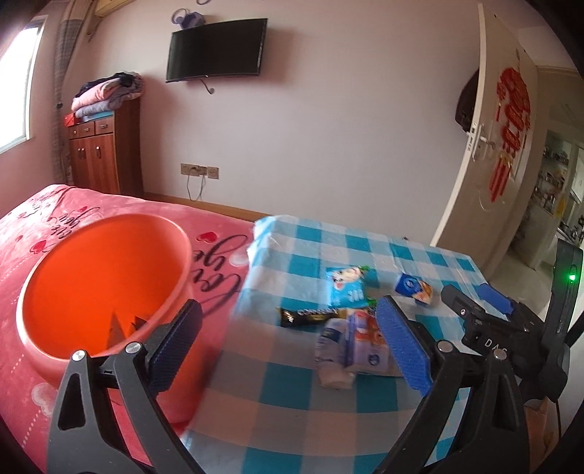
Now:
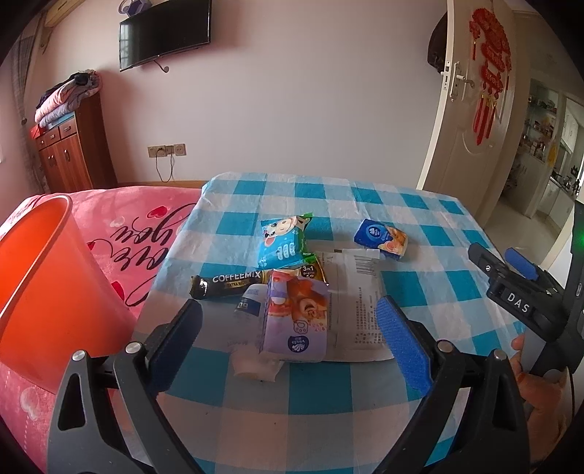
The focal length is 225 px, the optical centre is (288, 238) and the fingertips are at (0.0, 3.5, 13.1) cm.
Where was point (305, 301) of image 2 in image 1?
[376, 332]
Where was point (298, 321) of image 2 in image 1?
[373, 345]
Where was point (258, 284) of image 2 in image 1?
[339, 319]
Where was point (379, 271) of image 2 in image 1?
[414, 315]
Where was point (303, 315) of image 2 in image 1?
[375, 341]
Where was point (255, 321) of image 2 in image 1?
[335, 346]
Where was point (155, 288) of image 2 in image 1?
[242, 313]
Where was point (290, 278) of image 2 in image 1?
[368, 316]
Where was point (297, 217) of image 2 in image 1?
[359, 269]
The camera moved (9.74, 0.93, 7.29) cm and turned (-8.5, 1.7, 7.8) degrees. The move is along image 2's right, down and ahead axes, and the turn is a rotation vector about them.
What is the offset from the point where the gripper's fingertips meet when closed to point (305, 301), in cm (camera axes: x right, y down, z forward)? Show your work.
Match in image 1: (376, 332)
Lens distortion: too large to triangulate
Estimated depth ≈ 18.2 cm
Right of the camera ≈ 1.4 cm
Down from the camera ≈ 5.3 cm
Offset = (right, down, depth) - fingertips = (1.4, 5.3, 18.2) - (0.0, 3.5, 13.1) = (1.4, 1.8, 5.1) cm
Would closing now pinch that exact spot? no
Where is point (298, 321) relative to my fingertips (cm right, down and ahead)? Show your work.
Match in image 1: (373, 345)
Lens distortion: too large to triangulate
Estimated depth ≈ 16.9 cm
Right of the camera ≈ 0.8 cm
Down from the camera ≈ 6.6 cm
Offset = (right, down, depth) - fingertips = (0.8, 6.6, 16.9) - (0.0, 3.5, 13.1) = (0.8, 3.1, 3.8) cm
Would closing now pinch that exact spot? no
